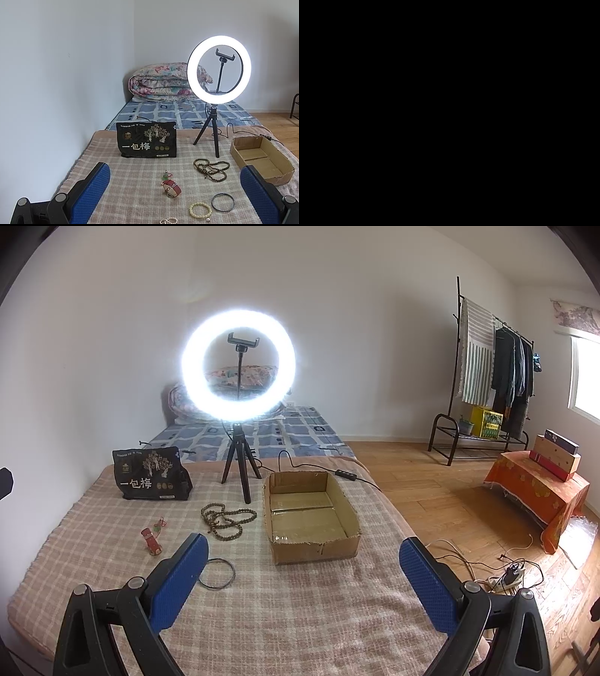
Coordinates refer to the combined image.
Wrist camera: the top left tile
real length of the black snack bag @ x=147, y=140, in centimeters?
approximately 23.6 cm
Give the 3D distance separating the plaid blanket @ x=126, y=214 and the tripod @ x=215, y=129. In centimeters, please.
approximately 45.8 cm
